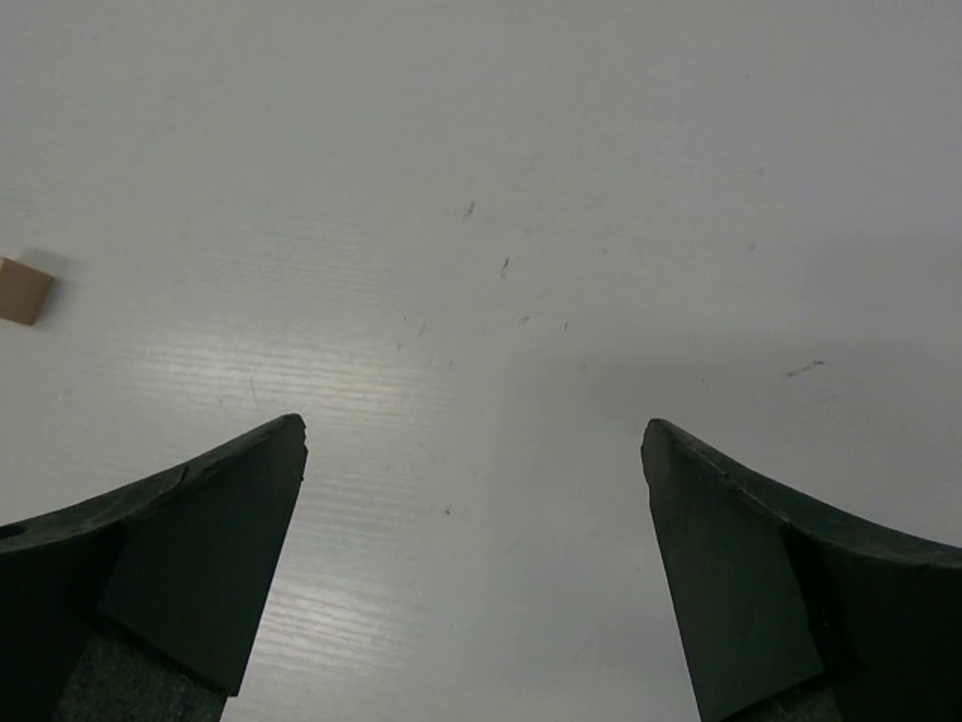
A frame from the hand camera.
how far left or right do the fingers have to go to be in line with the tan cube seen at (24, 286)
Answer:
10 in to the left
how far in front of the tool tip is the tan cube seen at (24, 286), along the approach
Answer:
6 in
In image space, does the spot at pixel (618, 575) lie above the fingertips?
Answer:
no
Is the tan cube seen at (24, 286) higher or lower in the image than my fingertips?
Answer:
higher
